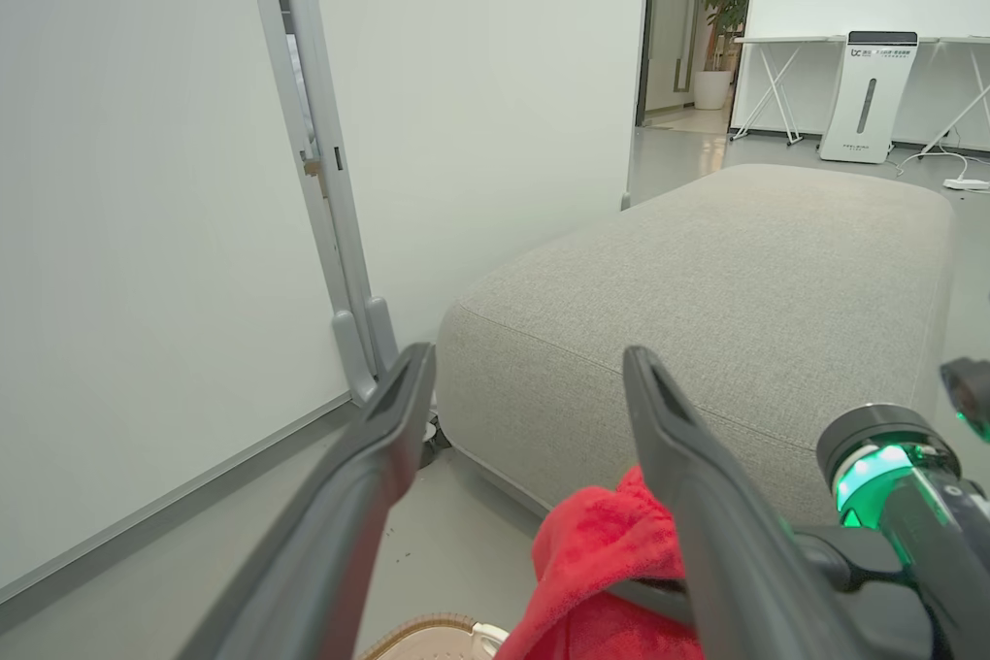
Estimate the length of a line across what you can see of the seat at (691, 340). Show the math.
Real size ≈ 57.5 cm
Edge pixels: (439, 331), (942, 350)
Apparent size = √((942 - 439)² + (350 - 331)²) = 503 px
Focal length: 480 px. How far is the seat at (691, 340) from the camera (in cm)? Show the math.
Distance = focal length × real size / apparent size = 480 × 57.5 / 503 = 54.9 cm
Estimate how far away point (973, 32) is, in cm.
258.1
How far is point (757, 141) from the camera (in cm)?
369.9
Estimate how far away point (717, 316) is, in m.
0.505
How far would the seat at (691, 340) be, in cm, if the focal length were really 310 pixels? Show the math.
Distance = focal length × real size / apparent size = 310 × 57.5 / 503 = 35.4 cm
